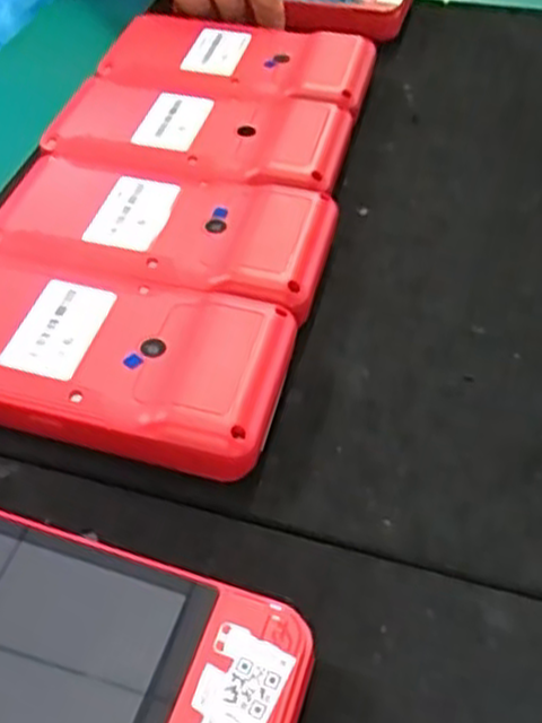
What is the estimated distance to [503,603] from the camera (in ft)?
0.74

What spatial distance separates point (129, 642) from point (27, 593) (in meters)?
0.03

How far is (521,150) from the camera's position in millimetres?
363

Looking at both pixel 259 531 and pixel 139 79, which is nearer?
pixel 259 531

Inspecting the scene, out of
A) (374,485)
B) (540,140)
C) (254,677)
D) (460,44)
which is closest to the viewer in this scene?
(254,677)

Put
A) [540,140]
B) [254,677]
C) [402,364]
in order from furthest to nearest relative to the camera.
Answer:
[540,140]
[402,364]
[254,677]

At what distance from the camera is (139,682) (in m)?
0.21

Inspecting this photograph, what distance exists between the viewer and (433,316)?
0.30 m

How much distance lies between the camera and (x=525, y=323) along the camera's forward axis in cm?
29.5

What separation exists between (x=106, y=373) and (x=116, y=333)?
0.054ft

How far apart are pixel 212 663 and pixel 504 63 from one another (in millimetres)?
316

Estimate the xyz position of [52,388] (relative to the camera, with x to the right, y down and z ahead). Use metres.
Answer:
(-0.065, 0.008, 0.246)

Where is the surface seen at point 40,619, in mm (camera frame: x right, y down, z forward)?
(-59, 66, 215)

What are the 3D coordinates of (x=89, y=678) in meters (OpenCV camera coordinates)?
(-0.046, 0.081, 0.213)

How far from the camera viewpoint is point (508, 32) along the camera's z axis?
41.8 centimetres

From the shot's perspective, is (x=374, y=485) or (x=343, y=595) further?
(x=374, y=485)

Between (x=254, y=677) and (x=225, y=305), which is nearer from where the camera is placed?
(x=254, y=677)

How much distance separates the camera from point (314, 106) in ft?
1.15

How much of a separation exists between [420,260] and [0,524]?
0.18 meters

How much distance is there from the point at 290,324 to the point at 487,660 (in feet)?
0.37

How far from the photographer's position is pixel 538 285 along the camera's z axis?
0.31 m

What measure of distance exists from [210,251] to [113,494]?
0.09m

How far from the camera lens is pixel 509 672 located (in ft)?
0.70
